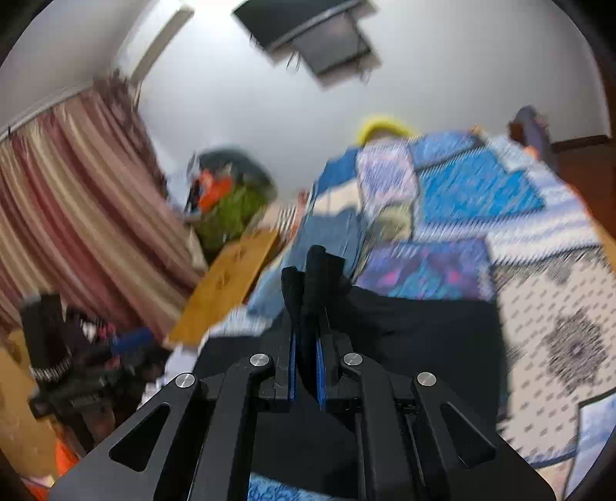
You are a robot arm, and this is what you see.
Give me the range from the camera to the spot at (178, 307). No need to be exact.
Approximately 151 cm.

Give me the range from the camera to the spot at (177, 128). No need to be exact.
Approximately 164 cm.

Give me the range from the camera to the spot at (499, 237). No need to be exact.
Approximately 27 cm.

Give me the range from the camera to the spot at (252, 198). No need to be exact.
Approximately 176 cm.

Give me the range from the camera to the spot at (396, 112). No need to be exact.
Approximately 117 cm.

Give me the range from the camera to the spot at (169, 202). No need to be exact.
Approximately 171 cm.

